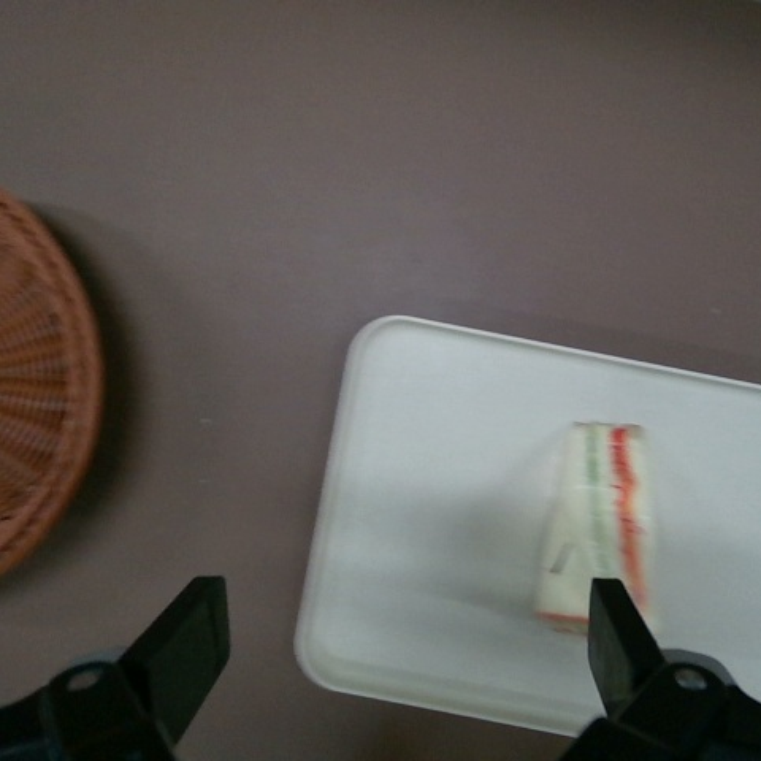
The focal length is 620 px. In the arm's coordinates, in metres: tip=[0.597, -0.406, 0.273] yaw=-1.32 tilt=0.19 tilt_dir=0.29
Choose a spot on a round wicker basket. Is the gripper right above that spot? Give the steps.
Round wicker basket: at (22, 340)
Going straight down, the gripper lands at: (443, 471)
Gap right in the picture ≈ -0.290 m
Gap up in the picture ≈ 0.095 m
Picture right, in the arm's axes = (cos(yaw), sin(yaw)) = (cos(-1.32), sin(-1.32)) = (0.248, -0.969)
Picture up, in the arm's axes = (-sin(yaw), cos(yaw)) = (0.969, 0.248)
Move = gap right × picture right + gap up × picture up = -0.290 × (0.248, -0.969) + 0.095 × (0.969, 0.248) = (0.020, 0.305) m
Target = tip + move = (0.597, -0.406) + (0.020, 0.305) = (0.617, -0.101) m
Length of the move = √(0.020² + 0.305²) = 0.306 m
Lined up (within 0.02 m)? 0.306 ≥ 0.02, so no
